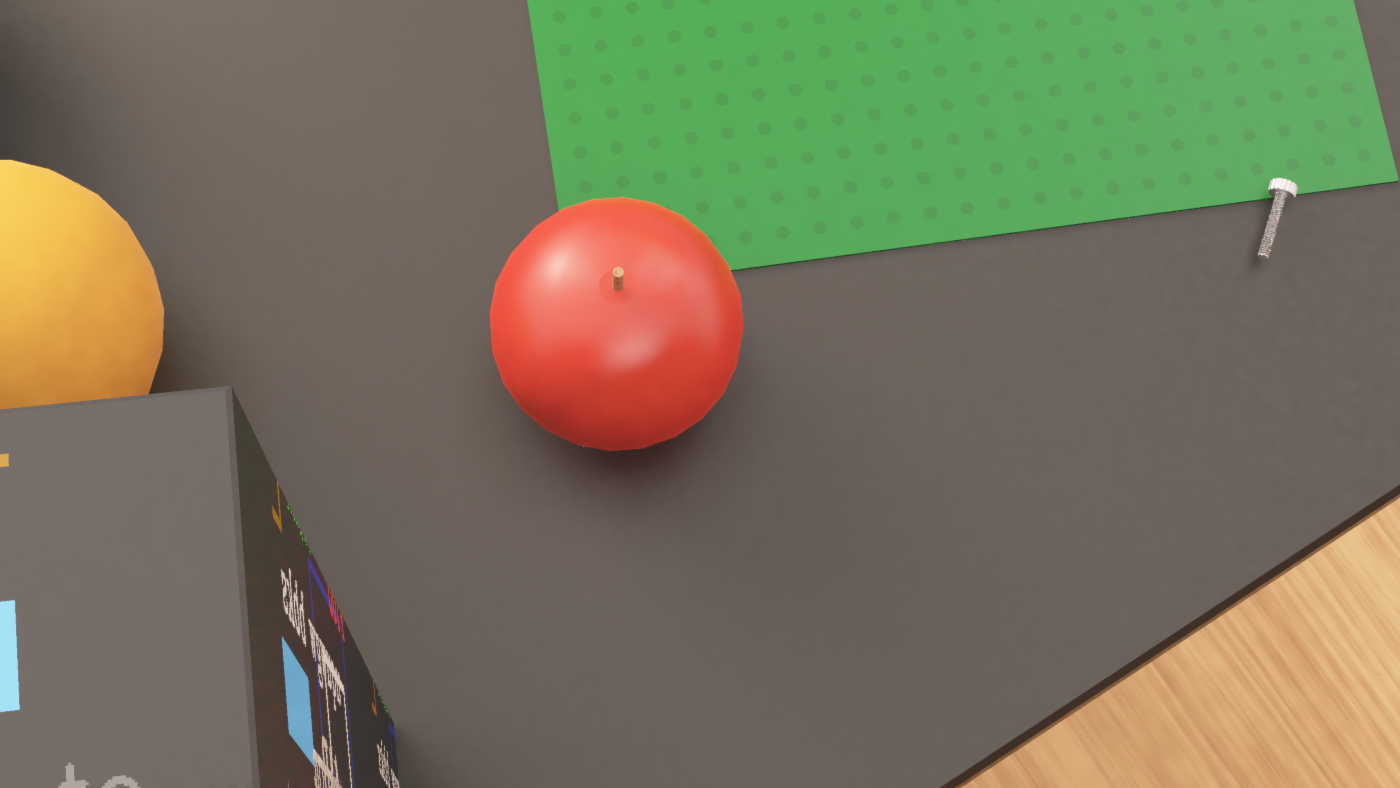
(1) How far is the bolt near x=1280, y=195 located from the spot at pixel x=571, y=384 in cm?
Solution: Around 19.9 centimeters
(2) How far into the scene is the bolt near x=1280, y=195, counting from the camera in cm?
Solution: Around 64.3 centimeters
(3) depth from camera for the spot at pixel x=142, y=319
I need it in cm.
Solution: Around 57.6 centimeters
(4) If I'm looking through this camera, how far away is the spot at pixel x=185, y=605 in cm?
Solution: Around 31.9 centimeters
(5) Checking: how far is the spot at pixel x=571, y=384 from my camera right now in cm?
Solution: Around 57.6 centimeters
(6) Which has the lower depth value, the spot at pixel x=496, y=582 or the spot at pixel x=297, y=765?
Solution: The spot at pixel x=297, y=765
